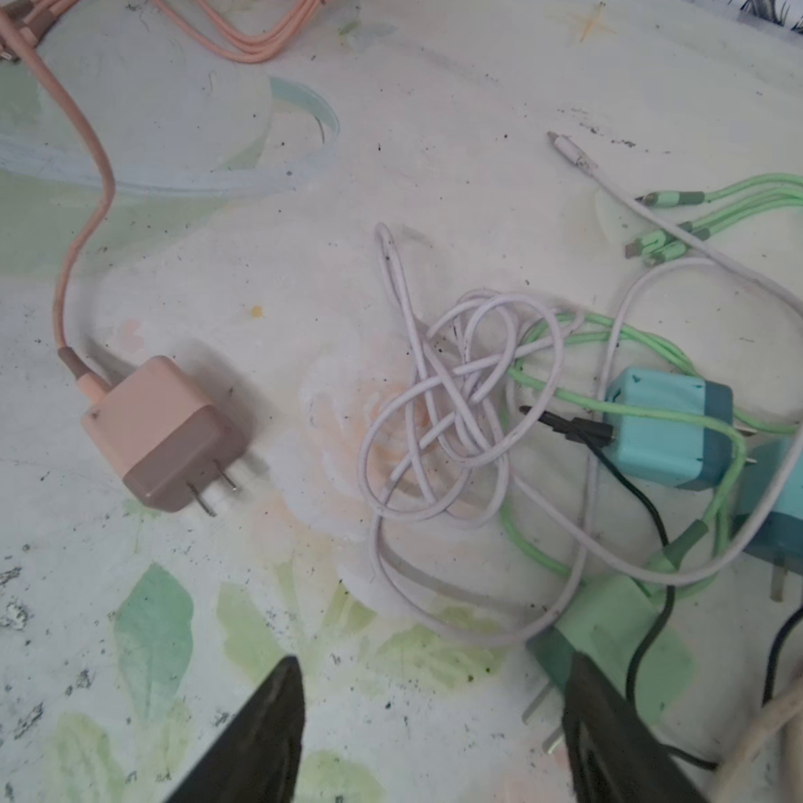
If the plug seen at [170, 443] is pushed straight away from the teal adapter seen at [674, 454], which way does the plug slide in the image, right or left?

left

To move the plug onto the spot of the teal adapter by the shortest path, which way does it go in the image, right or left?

right

